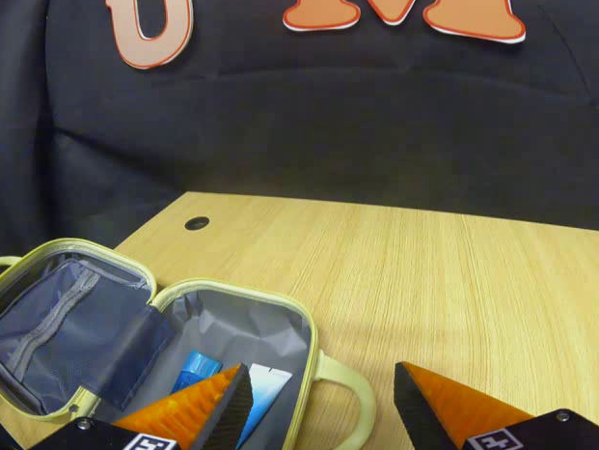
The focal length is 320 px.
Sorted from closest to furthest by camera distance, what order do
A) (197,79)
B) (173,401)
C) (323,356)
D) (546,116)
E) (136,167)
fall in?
(173,401), (323,356), (546,116), (197,79), (136,167)

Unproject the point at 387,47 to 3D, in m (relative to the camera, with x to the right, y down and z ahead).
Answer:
(0.129, -0.310, 0.388)

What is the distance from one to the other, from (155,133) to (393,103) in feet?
1.742

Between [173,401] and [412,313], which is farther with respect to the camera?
[412,313]

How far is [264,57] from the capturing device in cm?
45.9

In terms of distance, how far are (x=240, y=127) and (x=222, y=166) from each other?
12.4cm

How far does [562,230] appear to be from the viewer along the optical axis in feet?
1.577

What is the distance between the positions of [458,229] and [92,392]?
633 mm

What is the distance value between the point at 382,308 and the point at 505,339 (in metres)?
0.182

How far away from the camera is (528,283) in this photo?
386 mm

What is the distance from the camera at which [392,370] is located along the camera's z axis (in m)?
0.310

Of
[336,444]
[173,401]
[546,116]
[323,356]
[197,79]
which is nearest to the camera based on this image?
[173,401]

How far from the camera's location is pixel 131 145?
69.9 centimetres

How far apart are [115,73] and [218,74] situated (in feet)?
1.014

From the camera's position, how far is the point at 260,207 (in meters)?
0.684

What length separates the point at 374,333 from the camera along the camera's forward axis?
0.362 metres

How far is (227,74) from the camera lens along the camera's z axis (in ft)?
1.650

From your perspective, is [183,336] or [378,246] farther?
[378,246]

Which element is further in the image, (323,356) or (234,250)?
(234,250)

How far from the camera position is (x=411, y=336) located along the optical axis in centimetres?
34.9

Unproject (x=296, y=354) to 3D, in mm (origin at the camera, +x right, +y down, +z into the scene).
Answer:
(-5, 166, 322)

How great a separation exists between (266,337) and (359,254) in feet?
0.751

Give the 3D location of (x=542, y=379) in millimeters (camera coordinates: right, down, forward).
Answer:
(293, 210, 242)
